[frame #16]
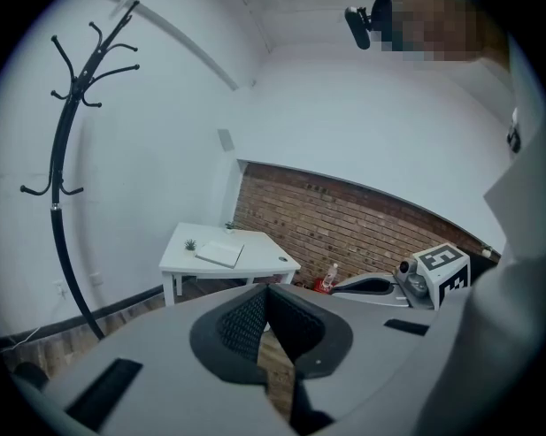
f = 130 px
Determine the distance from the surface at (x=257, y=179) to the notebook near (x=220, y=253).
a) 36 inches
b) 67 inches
a
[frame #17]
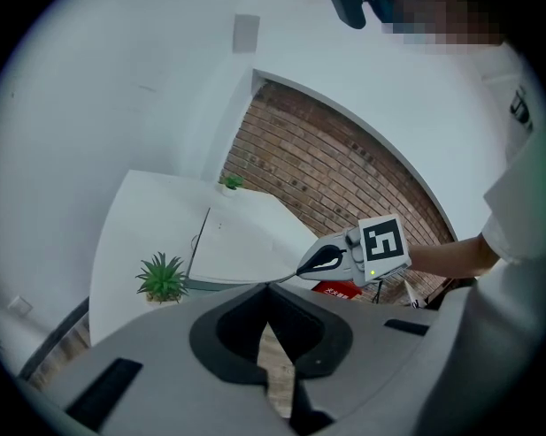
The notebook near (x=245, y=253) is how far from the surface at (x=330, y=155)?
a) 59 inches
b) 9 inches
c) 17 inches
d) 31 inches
d
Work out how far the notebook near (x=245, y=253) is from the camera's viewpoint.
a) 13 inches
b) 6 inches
a
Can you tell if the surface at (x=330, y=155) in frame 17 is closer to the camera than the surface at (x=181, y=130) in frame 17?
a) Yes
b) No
b
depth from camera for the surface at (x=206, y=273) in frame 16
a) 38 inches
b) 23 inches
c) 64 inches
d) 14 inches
b
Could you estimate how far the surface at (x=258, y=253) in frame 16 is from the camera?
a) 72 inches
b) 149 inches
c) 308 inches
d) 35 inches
d
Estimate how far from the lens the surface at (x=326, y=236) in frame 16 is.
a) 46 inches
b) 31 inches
a
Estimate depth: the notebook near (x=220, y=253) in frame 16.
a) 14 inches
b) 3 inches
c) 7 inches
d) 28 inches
d
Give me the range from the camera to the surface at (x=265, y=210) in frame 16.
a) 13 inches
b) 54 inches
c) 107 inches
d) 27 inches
b
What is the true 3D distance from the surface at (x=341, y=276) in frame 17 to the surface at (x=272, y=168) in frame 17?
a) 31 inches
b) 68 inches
a
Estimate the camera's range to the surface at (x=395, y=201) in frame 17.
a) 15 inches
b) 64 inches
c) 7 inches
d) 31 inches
d
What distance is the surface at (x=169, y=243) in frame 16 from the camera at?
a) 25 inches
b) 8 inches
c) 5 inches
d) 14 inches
a
